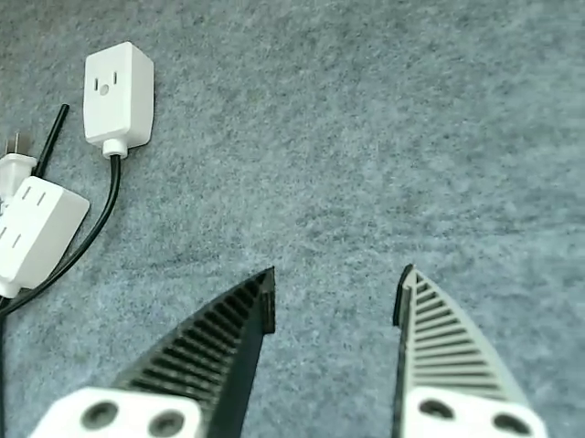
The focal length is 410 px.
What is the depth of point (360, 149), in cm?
16.8
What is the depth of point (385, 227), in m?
0.15
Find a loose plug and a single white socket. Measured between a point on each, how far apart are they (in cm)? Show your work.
Loose plug: pixel (14, 165), depth ≈ 21.5 cm
Single white socket: pixel (118, 92), depth ≈ 19.8 cm
Gap across the image ≈ 6.9 cm
Depth gap = 21.5 - 19.8 = 1.7 cm
Total distance = √(gap across the image² + depth gap²) = √(6.9² + 1.7²) = 7.1 cm
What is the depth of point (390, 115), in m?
0.17
